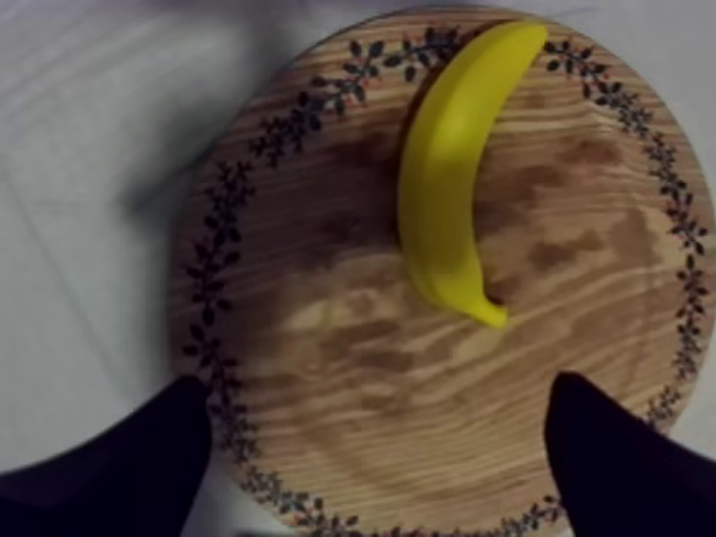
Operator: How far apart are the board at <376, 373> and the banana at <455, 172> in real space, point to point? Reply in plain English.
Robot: About 0.111m.
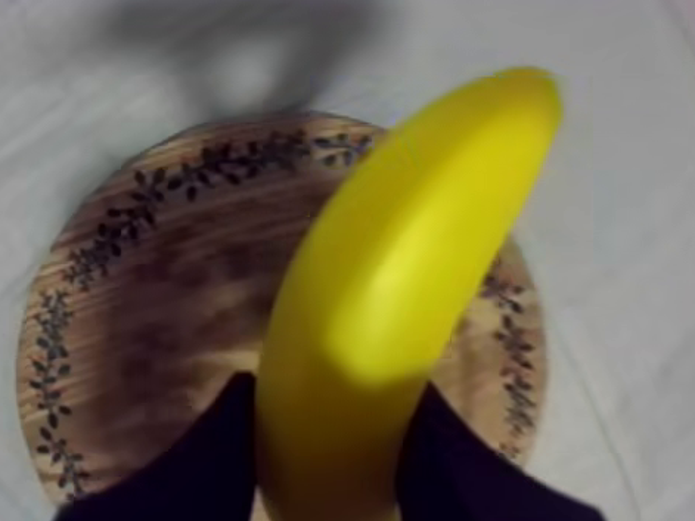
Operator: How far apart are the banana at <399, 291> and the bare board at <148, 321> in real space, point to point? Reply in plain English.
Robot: About 0.228m.
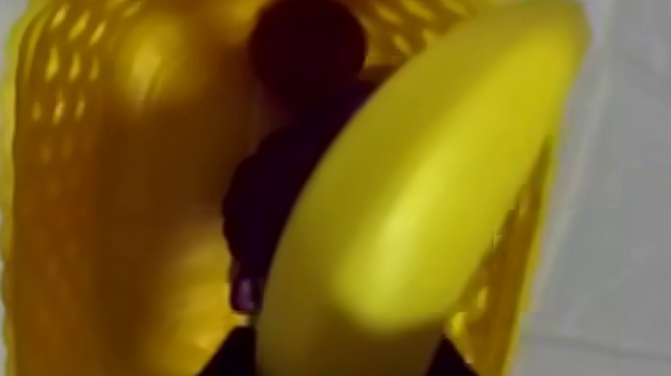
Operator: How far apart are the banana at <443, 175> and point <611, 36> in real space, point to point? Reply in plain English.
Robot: About 0.279m.
